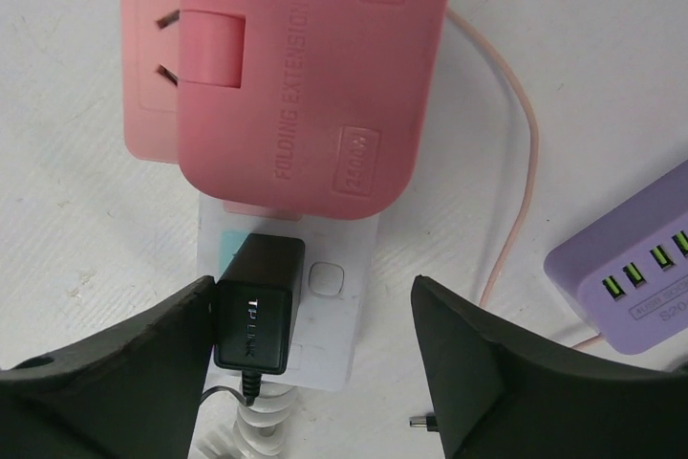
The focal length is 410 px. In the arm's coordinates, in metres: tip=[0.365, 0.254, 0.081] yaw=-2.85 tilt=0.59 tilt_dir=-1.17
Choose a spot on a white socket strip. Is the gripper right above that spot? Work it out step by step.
White socket strip: pixel (330, 330)
Where the gripper would land: (319, 247)
Offset right in the picture: about 0.004 m
Offset up in the picture: about -0.041 m
Picture right, in the arm's axes = (cos(yaw), sin(yaw)) = (cos(-2.85), sin(-2.85)) = (-0.958, -0.287)
Picture up, in the arm's axes = (-sin(yaw), cos(yaw)) = (0.287, -0.958)
Move = offset right * picture right + offset up * picture up = 0.004 * (-0.958, -0.287) + (-0.041) * (0.287, -0.958) = (-0.016, 0.038) m
Target = tip + move = (0.365, 0.254) + (-0.016, 0.038) = (0.349, 0.292) m
Length of the move = sqrt((-0.016)^2 + 0.038^2) = 0.041 m
Lined up (within 0.02 m)? 0.041 >= 0.02, so no
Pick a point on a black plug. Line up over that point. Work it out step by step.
Black plug: pixel (258, 306)
Where the gripper would land: (319, 247)
Offset right in the picture: about -0.016 m
Offset up in the picture: about -0.002 m
Picture right, in the arm's axes = (cos(yaw), sin(yaw)) = (cos(-2.85), sin(-2.85)) = (-0.958, -0.287)
Picture up, in the arm's axes = (-sin(yaw), cos(yaw)) = (0.287, -0.958)
Move = offset right * picture right + offset up * picture up = -0.016 * (-0.958, -0.287) + (-0.002) * (0.287, -0.958) = (0.015, 0.007) m
Target = tip + move = (0.365, 0.254) + (0.015, 0.007) = (0.380, 0.261) m
Length of the move = sqrt(0.015^2 + 0.007^2) = 0.017 m
Lined up already (within 0.02 m)? 0.017 < 0.02, so yes
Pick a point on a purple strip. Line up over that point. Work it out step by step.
Purple strip: pixel (650, 267)
Where the gripper would land: (319, 247)
Offset right in the picture: about 0.138 m
Offset up in the picture: about -0.005 m
Picture right, in the arm's axes = (cos(yaw), sin(yaw)) = (cos(-2.85), sin(-2.85)) = (-0.958, -0.287)
Picture up, in the arm's axes = (-sin(yaw), cos(yaw)) = (0.287, -0.958)
Move = offset right * picture right + offset up * picture up = 0.138 * (-0.958, -0.287) + (-0.005) * (0.287, -0.958) = (-0.134, -0.035) m
Target = tip + move = (0.365, 0.254) + (-0.134, -0.035) = (0.231, 0.219) m
Length of the move = sqrt((-0.134)^2 + (-0.035)^2) = 0.138 m
Lined up already (within 0.02 m)? 0.138 >= 0.02, so no
